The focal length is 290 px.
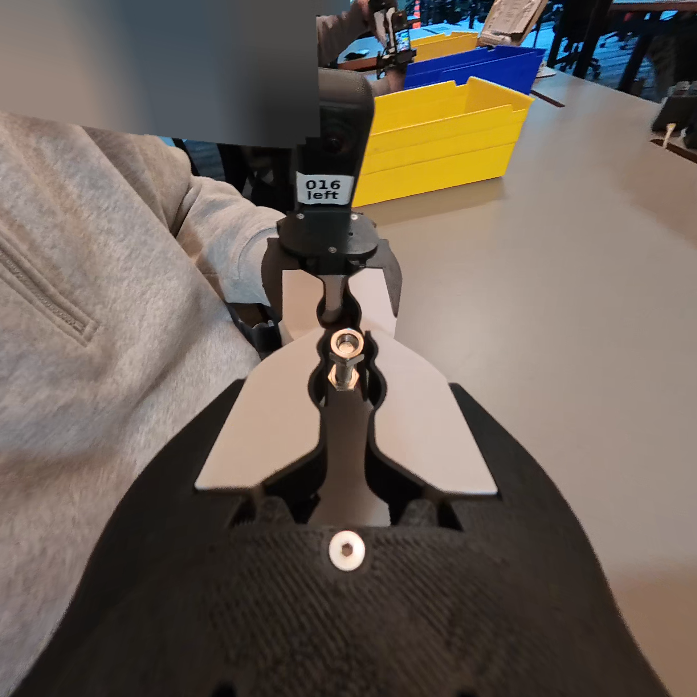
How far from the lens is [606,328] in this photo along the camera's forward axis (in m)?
0.28

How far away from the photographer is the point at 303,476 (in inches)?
2.74

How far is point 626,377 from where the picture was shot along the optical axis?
242mm

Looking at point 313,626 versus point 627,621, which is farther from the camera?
point 627,621

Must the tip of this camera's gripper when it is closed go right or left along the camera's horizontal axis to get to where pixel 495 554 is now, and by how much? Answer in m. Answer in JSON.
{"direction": "right", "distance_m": 0.026}

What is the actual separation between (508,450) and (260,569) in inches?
2.44

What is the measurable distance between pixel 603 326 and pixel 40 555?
1.415 feet

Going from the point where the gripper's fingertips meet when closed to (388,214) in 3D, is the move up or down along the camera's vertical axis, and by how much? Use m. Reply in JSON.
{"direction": "up", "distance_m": 0.208}

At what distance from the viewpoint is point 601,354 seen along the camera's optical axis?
25.8 centimetres

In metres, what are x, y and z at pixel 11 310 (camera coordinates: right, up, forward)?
(-0.170, 0.019, 0.147)

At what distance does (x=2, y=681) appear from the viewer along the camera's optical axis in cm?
12.3

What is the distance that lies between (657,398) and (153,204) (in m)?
0.45

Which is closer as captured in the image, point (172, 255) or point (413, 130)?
point (172, 255)

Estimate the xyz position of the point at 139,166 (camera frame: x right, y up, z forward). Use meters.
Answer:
(-0.176, 0.153, 0.246)

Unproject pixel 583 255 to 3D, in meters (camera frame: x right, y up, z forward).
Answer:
(0.279, 0.111, 0.347)

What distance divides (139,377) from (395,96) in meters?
0.64

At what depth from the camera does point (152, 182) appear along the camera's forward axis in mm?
260

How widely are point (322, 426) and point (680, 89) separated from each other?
855mm

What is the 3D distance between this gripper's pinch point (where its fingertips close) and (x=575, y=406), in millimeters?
207

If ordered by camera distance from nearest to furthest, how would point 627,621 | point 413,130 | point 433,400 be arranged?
1. point 433,400
2. point 627,621
3. point 413,130

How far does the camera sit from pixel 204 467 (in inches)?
2.67

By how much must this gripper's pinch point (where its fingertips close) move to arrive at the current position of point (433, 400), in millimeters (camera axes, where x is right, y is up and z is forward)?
(26, -23, -57)

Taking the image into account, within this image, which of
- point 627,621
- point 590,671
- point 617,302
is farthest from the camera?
point 617,302

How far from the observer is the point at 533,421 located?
0.751ft

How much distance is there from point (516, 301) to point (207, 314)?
0.33 m

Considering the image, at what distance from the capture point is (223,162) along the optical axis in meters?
1.03

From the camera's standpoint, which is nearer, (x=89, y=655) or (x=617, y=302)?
(x=89, y=655)
